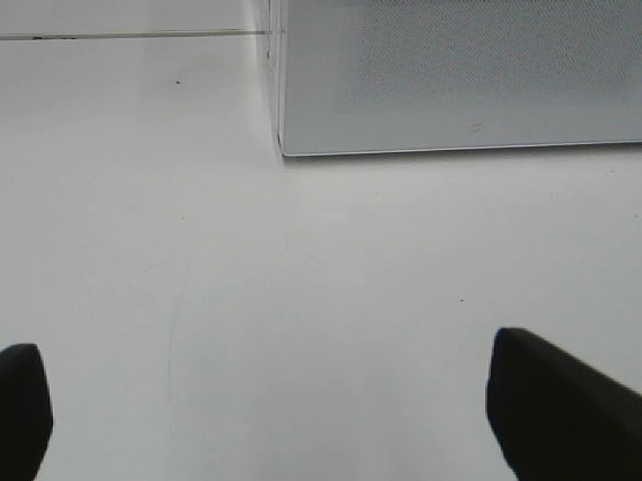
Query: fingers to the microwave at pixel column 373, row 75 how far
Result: That's about 40.8 cm.
